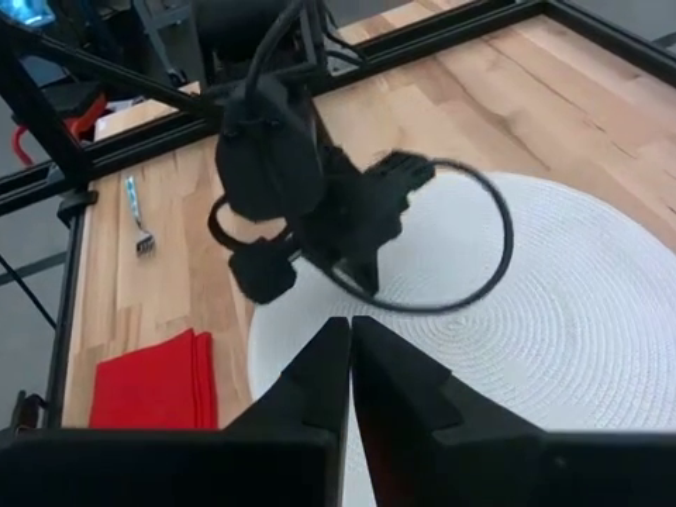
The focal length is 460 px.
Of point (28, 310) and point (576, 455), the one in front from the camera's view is point (576, 455).
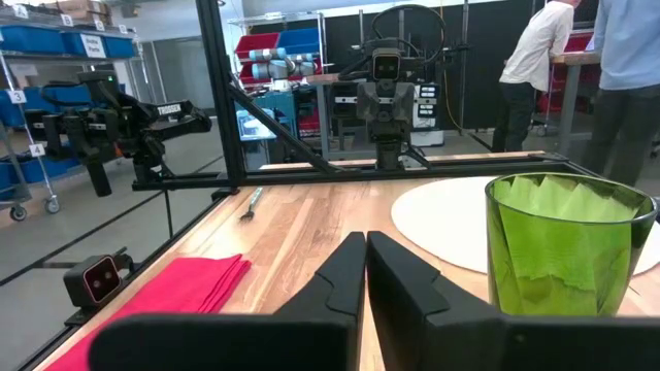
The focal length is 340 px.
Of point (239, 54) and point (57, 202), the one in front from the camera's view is point (57, 202).
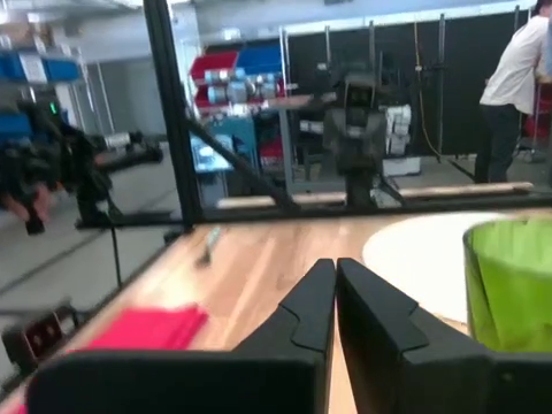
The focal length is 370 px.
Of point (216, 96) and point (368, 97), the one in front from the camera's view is point (368, 97).
